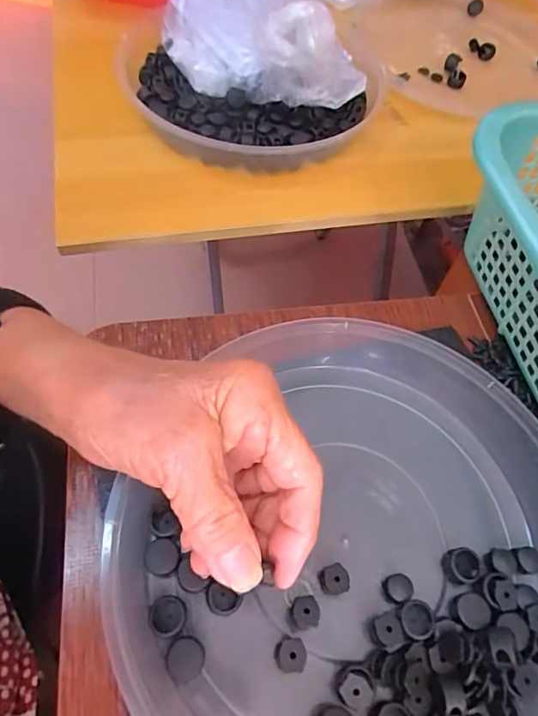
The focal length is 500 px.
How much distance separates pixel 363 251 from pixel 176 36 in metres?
0.71

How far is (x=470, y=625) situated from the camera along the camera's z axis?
0.25 meters

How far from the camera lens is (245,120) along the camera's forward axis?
42.6cm

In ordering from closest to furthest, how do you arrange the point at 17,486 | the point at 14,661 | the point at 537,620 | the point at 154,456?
1. the point at 154,456
2. the point at 537,620
3. the point at 14,661
4. the point at 17,486

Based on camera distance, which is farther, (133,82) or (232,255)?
(232,255)

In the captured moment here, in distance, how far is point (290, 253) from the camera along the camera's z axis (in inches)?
43.57

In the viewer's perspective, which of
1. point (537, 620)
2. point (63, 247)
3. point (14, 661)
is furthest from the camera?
point (63, 247)

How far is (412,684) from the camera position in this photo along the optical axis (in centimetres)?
22.9

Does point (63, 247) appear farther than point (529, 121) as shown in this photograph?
Yes

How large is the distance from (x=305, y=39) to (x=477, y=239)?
0.20m

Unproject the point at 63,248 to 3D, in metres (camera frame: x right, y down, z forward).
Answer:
(-0.153, -0.082, 0.366)

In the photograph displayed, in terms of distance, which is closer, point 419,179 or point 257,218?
point 257,218

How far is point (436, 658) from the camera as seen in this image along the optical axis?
239 millimetres

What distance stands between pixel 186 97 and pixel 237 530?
15.47 inches

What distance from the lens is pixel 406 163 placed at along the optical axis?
444 millimetres

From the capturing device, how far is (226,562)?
19.0cm

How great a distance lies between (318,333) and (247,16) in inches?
11.73

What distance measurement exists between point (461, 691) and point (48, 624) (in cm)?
31.6

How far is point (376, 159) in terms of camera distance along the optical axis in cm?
43.8

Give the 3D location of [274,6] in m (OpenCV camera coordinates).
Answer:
(0.004, -0.287, 0.393)

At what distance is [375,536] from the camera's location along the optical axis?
273 millimetres

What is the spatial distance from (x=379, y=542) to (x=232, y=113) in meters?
0.36

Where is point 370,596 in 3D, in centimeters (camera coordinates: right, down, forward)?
(5.2, 12.3, 26.1)
